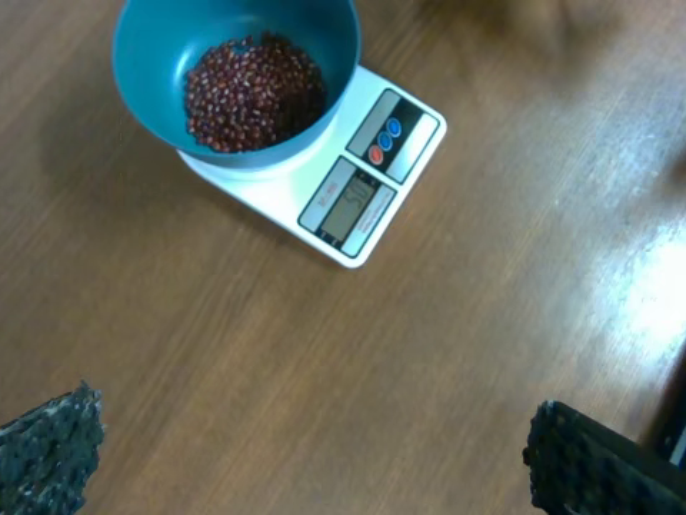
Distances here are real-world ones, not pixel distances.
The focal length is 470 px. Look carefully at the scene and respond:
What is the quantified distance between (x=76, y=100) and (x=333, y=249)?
277 mm

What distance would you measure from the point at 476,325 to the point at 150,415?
266 millimetres

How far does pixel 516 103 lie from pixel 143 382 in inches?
15.58

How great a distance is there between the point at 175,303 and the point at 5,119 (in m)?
0.239

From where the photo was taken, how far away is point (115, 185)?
0.395 metres

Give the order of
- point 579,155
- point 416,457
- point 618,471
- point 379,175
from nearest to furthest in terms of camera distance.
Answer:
point 618,471 → point 416,457 → point 379,175 → point 579,155

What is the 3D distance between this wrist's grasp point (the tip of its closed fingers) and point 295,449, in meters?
0.281

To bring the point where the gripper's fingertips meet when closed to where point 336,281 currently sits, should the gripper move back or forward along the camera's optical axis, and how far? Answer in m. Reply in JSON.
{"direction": "forward", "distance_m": 0.285}

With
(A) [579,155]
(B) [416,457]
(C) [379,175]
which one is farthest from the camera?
(A) [579,155]

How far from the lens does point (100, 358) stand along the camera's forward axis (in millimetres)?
362

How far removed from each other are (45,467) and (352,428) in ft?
0.992

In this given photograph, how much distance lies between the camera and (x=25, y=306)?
0.370 metres

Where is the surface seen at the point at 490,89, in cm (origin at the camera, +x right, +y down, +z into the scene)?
(13.3, -15.1, 42.2)

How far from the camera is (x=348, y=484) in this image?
347mm

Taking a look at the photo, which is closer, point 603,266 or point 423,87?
point 603,266

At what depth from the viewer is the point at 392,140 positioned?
1.274ft

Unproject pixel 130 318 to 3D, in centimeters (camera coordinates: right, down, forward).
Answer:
(-17.3, 4.9, 37.0)

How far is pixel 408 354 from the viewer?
0.369 metres

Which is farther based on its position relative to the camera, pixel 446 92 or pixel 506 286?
pixel 446 92

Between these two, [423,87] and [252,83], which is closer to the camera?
[252,83]

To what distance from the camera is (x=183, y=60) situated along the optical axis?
36.8 cm

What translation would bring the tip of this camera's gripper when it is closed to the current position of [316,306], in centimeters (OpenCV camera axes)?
(-1.7, 0.6, 28.0)

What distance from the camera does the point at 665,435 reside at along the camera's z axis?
35.9 cm

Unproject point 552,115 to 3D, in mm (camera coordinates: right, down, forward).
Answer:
(185, -126, 417)

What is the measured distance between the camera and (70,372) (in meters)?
0.359

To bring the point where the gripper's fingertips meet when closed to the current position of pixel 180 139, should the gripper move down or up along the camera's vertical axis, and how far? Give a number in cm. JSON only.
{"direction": "up", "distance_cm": 12.4}

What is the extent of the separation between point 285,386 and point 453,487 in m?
0.147
